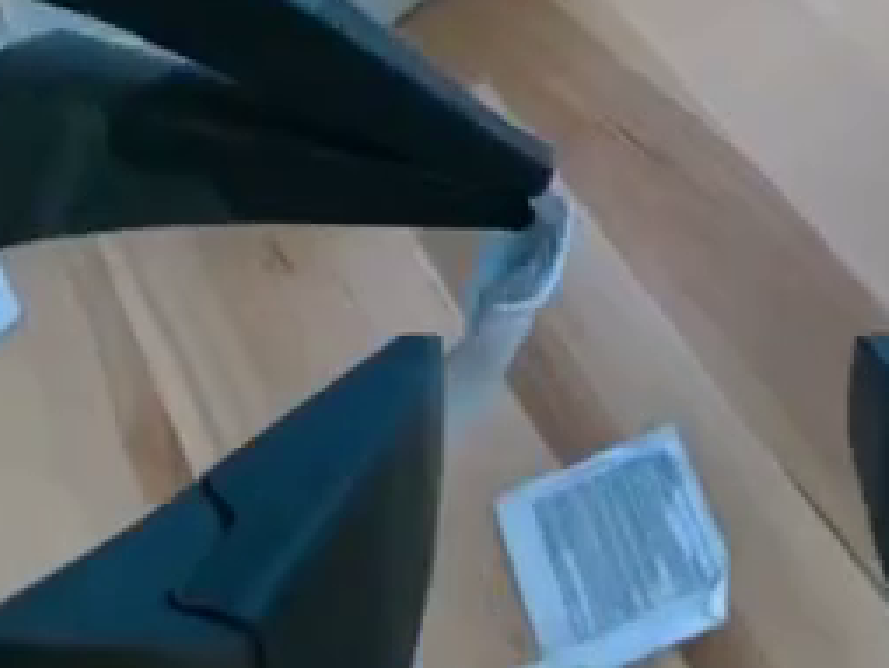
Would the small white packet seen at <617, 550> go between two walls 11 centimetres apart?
yes

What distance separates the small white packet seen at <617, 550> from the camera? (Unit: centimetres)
27.2

